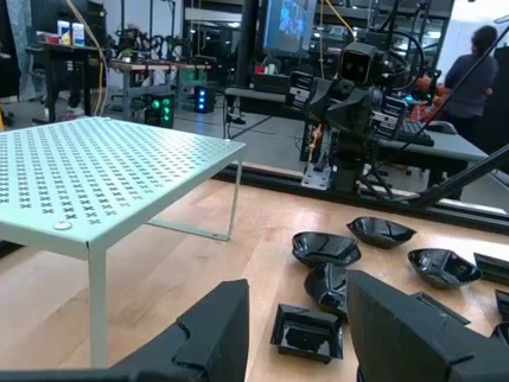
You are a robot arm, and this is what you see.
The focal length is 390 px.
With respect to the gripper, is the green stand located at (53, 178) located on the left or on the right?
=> left
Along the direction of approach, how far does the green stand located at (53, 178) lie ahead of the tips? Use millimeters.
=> 179 millimeters
